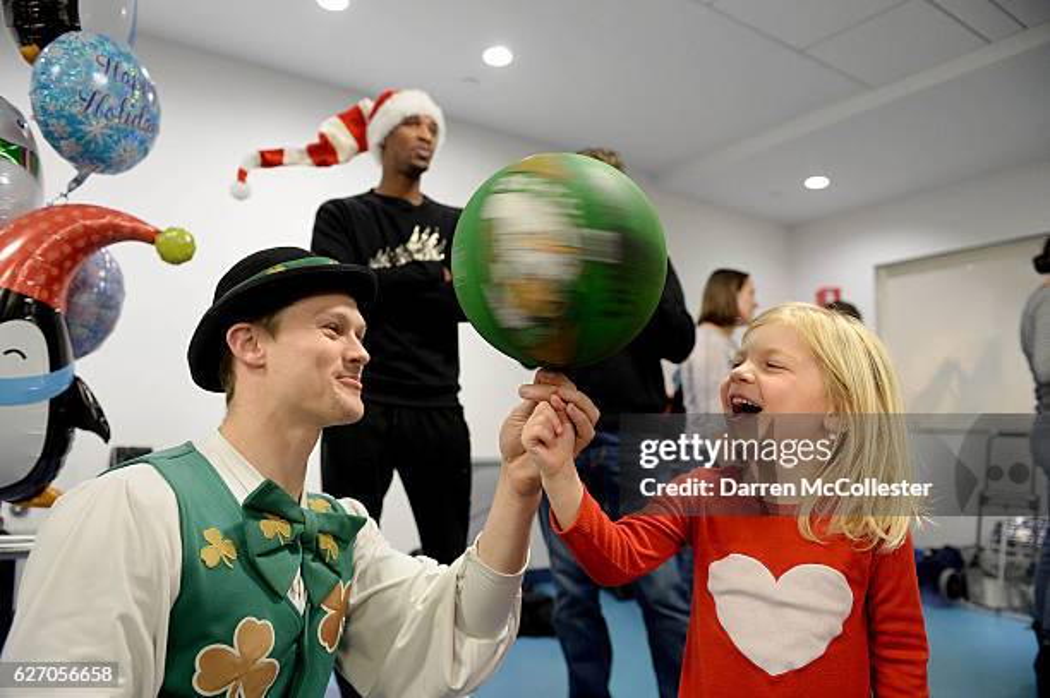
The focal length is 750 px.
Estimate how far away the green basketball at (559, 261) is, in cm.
86.5
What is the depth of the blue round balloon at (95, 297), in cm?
186.5
